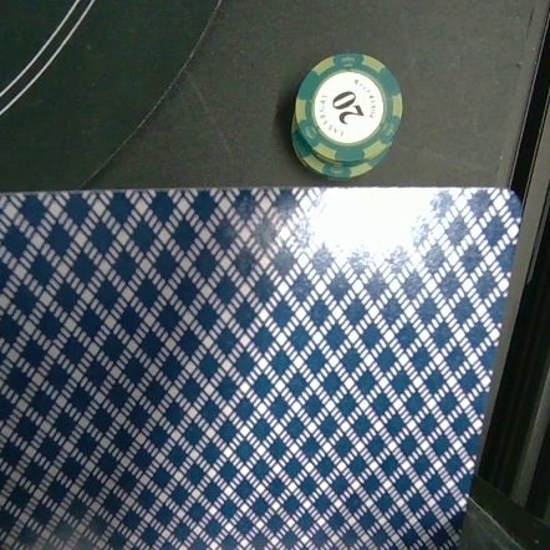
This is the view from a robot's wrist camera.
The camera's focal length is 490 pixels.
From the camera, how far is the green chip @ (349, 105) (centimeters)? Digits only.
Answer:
18.2
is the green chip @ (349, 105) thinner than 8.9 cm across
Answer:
Yes
